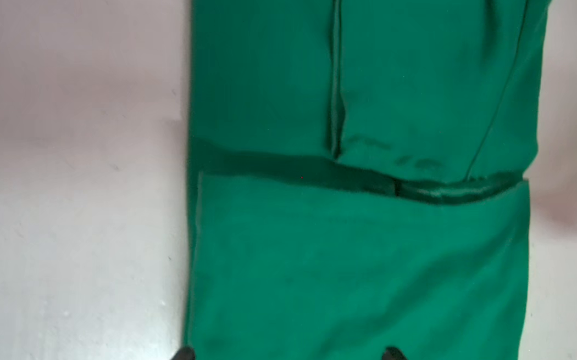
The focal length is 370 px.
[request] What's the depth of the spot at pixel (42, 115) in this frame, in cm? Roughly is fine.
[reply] The camera is 15 centimetres from the spot at pixel (42, 115).
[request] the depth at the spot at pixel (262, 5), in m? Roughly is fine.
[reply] The spot at pixel (262, 5) sits about 0.18 metres away.
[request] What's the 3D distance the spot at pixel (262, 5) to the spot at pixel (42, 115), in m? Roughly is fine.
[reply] ~0.11 metres
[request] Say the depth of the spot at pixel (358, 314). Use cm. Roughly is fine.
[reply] Looks like 21 centimetres.
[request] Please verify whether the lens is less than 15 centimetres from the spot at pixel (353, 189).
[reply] No.
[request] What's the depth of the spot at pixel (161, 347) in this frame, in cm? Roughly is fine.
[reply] Close to 18 centimetres.
